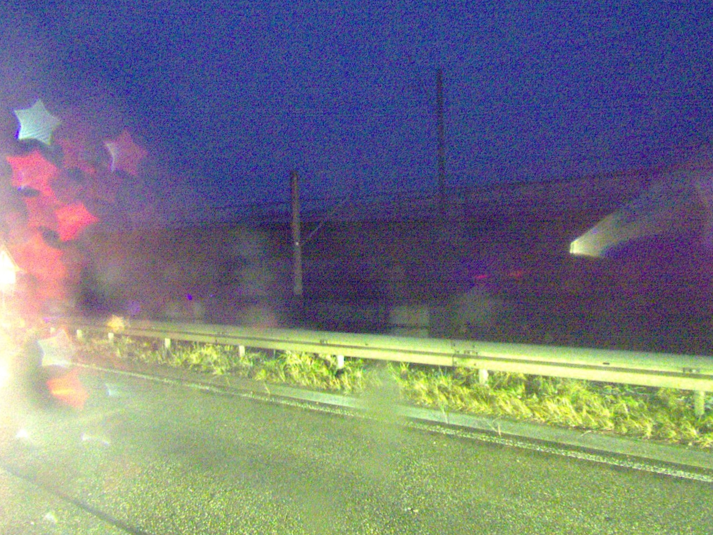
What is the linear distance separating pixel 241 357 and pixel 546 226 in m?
11.2

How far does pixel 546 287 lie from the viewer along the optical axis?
79.9 ft

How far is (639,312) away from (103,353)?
783 inches

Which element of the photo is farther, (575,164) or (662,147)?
(575,164)

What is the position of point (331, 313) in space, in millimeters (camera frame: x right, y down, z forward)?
(-1493, 2566, 31603)

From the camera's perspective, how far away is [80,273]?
51.2m

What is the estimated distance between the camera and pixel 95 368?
9214 mm

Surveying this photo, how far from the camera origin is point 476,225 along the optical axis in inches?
699

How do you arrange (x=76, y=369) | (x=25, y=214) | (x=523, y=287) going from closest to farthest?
(x=76, y=369) → (x=25, y=214) → (x=523, y=287)

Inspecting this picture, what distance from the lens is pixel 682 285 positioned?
21.5 metres

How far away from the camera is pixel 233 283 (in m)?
37.0

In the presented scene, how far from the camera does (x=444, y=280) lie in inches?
1073

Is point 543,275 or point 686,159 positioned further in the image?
point 543,275

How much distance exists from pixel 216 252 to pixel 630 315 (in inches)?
719

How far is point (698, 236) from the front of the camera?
14.6m

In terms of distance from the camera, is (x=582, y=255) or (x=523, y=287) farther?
(x=523, y=287)

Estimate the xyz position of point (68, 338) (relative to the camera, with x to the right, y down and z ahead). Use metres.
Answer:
(-6.32, 1.53, 11.38)

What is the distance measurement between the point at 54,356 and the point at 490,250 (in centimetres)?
1395

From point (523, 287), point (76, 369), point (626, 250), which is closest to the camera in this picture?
point (76, 369)

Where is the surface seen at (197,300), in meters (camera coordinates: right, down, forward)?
(-9.40, 1.88, 31.53)

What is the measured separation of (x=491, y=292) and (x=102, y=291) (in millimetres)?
37344

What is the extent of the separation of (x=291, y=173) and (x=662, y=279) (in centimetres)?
1516

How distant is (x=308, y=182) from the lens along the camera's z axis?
1536cm
